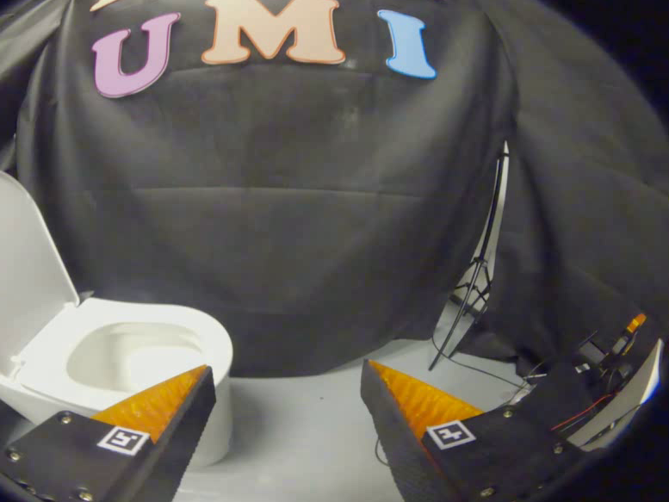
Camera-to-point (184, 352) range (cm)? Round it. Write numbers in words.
Fifty-four centimetres.
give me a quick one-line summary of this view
A two-fingered gripper with orange pads faces a white toilet with its lid up, in front of a black curtain with colourful letters on it.
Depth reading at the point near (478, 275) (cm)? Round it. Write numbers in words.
Ninety-five centimetres.
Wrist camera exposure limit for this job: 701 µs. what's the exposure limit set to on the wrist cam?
701 µs
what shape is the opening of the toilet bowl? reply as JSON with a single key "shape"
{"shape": "oval"}
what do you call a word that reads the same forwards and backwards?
It's called a palindrome.
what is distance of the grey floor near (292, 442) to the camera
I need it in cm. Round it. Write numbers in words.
Fifty-nine centimetres.
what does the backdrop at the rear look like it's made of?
Dark fabric
